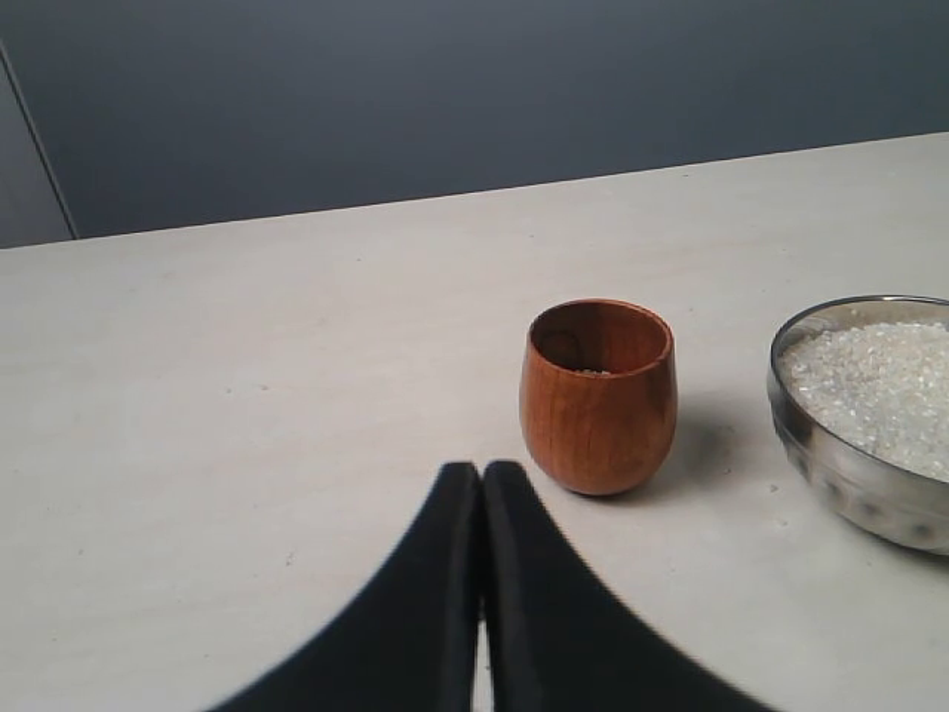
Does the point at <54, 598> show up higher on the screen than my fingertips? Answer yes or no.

No

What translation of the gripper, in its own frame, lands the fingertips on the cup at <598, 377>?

5.2 cm to the right, 5.9 cm down, 18.3 cm forward

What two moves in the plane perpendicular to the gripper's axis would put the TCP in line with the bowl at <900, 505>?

16.3 cm to the right, 9.3 cm down

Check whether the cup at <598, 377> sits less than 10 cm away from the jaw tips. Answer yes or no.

No

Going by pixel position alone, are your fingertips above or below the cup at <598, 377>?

Below

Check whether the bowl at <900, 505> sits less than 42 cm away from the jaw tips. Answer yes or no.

Yes

